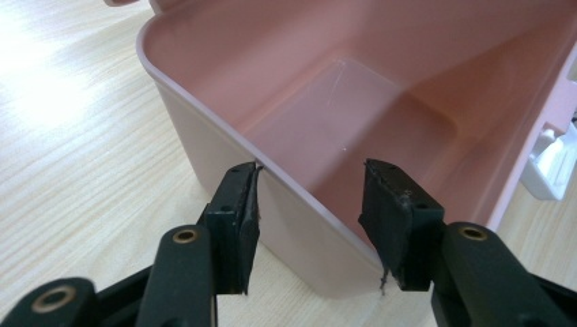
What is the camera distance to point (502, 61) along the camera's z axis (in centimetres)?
22.5

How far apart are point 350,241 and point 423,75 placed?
245mm

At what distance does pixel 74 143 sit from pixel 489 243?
11.24 inches

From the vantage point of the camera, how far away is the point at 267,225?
0.544 feet

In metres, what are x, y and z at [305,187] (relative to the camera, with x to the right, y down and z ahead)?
(0.013, 0.019, 0.235)

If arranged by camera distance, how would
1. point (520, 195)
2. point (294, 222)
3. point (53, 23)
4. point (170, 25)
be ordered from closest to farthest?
point (294, 222) < point (170, 25) < point (520, 195) < point (53, 23)

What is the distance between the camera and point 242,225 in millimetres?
75

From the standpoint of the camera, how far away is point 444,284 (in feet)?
0.22

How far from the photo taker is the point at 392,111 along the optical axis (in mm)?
284

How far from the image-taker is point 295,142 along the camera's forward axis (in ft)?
0.84

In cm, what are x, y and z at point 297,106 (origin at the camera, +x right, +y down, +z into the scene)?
(0.8, -5.3, 27.5)

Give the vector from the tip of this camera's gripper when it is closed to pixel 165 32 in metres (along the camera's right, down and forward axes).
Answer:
(-0.074, -0.076, 0.039)

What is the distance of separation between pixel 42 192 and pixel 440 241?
26.5 centimetres

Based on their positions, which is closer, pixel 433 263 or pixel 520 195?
pixel 433 263

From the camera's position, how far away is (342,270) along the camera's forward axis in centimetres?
11.2

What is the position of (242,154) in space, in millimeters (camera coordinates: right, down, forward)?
(-16, -3, 107)

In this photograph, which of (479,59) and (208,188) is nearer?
(208,188)

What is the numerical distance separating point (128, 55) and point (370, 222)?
30.8 centimetres

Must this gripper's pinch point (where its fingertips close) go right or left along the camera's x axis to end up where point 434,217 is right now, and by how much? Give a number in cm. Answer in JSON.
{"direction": "right", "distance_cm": 2.5}

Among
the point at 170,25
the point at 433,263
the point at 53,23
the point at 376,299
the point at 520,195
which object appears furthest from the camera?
the point at 53,23

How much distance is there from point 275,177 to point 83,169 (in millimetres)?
208

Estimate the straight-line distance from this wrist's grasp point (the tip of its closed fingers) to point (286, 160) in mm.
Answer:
134

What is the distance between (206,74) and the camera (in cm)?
19.8

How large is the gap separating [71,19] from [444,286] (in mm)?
415

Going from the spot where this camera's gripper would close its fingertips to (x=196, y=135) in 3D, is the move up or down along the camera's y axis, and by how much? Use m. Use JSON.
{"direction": "up", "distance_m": 0.021}

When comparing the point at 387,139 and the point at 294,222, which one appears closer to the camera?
the point at 294,222

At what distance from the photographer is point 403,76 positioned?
292 millimetres
